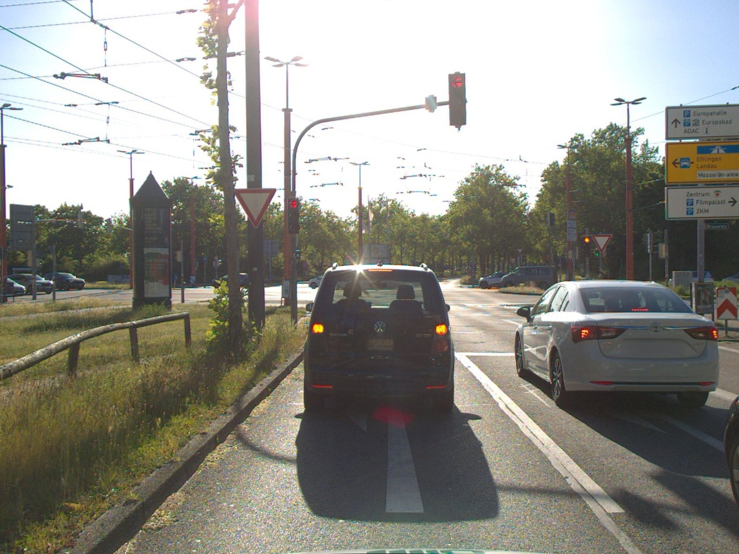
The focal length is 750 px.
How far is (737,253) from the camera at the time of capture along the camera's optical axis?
69.6 m

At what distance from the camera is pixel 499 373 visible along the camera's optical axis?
38.3 feet

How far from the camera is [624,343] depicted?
8.15 metres

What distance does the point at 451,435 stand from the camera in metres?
7.38

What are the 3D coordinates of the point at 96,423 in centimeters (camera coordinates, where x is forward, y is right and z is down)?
(625, -227, 116)

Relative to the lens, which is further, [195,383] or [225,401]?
[195,383]

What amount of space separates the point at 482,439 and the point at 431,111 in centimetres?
1128

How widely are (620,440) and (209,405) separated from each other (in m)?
4.15

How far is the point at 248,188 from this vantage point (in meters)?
14.6

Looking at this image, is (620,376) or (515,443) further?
(620,376)

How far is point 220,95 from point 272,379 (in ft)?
15.7

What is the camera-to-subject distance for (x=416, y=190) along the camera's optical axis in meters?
36.6

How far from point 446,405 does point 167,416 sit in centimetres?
296

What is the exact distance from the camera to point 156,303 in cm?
2683

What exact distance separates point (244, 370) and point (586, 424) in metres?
4.80

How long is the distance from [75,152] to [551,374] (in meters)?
19.0

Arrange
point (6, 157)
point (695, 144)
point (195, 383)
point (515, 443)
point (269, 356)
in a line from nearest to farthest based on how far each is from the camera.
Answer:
point (515, 443) → point (195, 383) → point (269, 356) → point (695, 144) → point (6, 157)

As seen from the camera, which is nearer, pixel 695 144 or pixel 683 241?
pixel 695 144

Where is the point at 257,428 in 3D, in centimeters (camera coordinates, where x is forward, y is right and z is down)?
(762, -114, 147)

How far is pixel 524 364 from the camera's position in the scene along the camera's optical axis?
1145 cm

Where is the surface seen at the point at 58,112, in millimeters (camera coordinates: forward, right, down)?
(23418, -9661, -4872)

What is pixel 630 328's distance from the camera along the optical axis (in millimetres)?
8085

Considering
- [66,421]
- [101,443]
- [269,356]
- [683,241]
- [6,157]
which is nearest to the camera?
[66,421]
